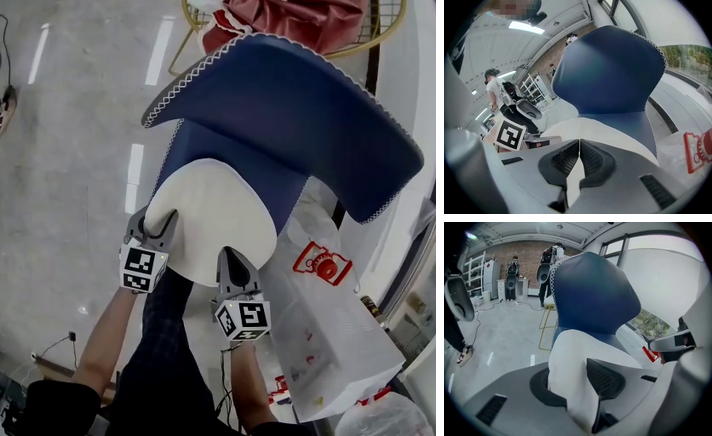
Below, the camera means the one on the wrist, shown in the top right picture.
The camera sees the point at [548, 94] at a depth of 3429 millimetres.
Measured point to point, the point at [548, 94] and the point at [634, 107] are 3812 millimetres apart.
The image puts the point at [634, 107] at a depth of 220 millimetres.
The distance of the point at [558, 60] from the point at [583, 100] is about 3674 millimetres.
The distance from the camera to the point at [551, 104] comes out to 3011 millimetres.
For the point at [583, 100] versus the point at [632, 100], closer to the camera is the point at [632, 100].
